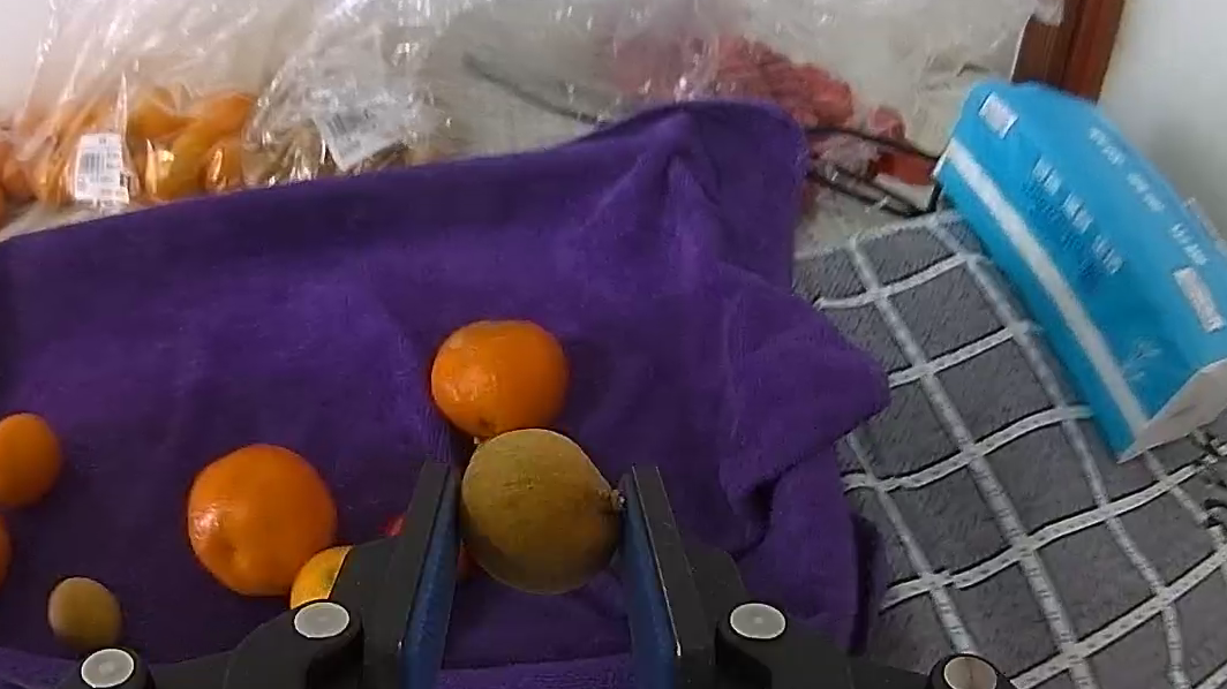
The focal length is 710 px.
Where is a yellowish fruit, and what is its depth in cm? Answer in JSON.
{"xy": [541, 522], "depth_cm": 10.5}
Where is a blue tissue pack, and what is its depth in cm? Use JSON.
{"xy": [1105, 232], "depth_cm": 18.7}
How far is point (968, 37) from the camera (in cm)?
34.3
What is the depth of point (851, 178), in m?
0.30
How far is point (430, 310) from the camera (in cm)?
26.3
